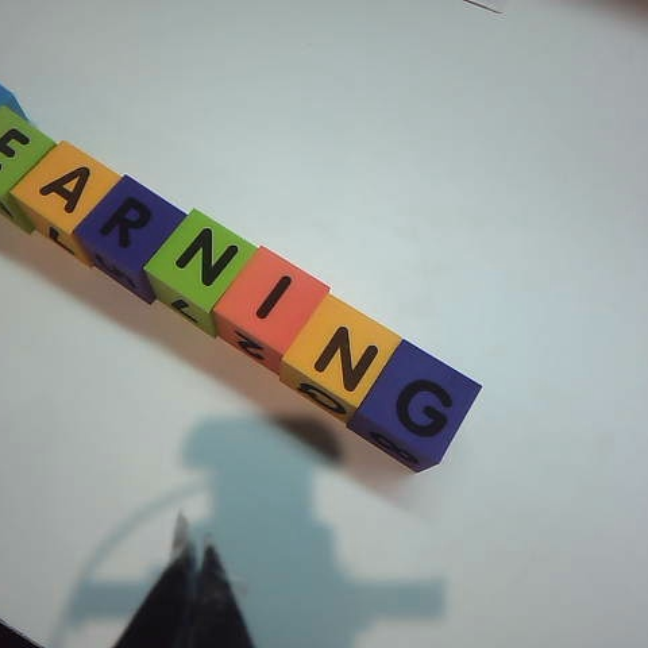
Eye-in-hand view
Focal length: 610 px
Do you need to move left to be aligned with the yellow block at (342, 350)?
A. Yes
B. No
B
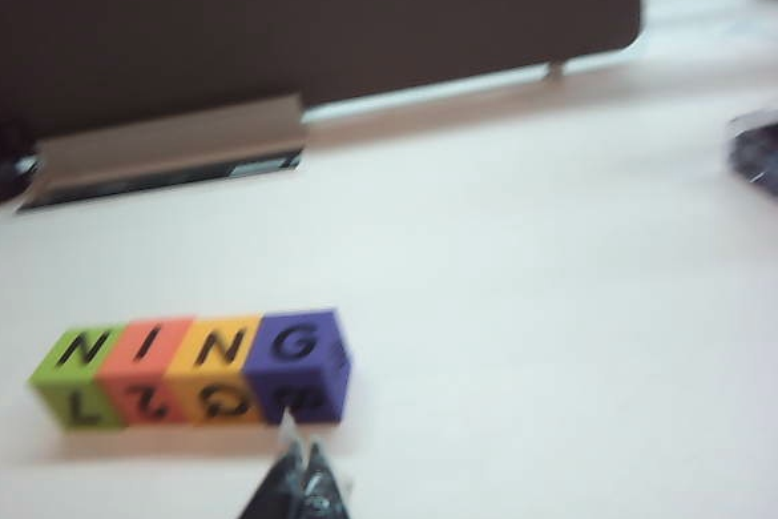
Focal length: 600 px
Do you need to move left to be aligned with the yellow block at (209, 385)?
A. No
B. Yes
B
